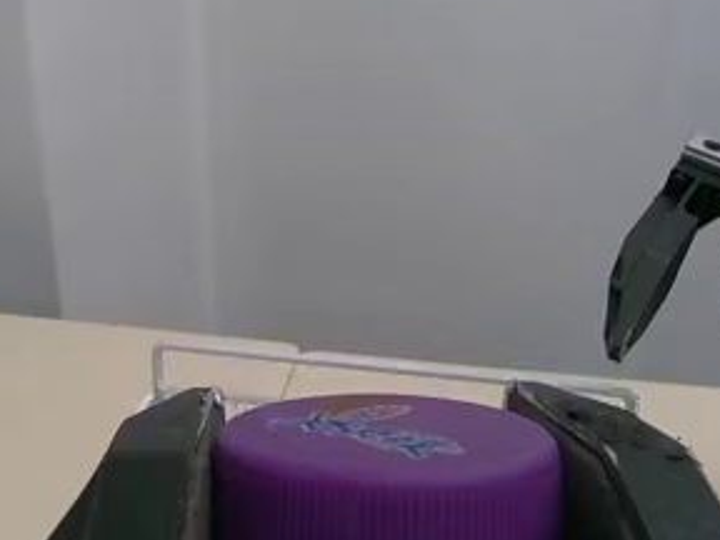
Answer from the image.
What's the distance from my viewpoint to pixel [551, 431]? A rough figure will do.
around 9 cm
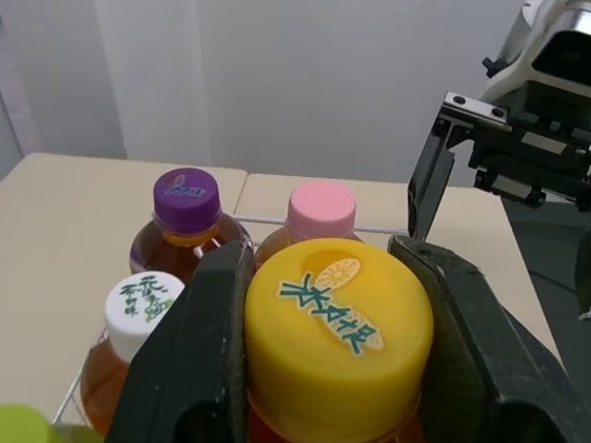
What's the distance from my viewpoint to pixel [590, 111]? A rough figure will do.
around 22 cm
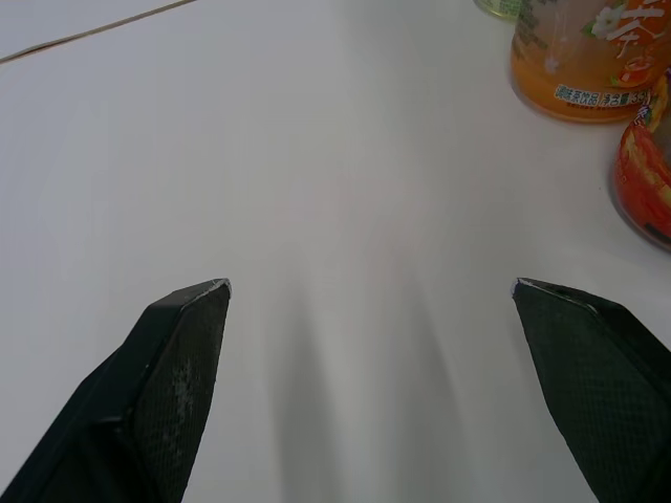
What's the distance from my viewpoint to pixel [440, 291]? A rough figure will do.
around 16 cm
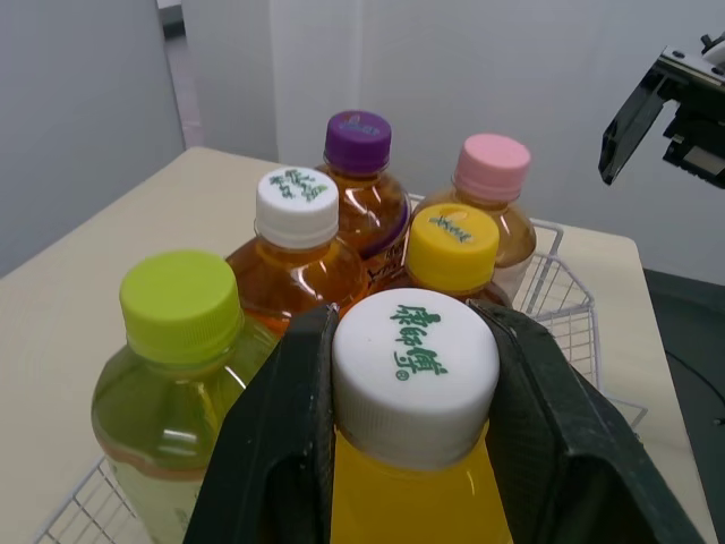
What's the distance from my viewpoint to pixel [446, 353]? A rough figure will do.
around 8 cm
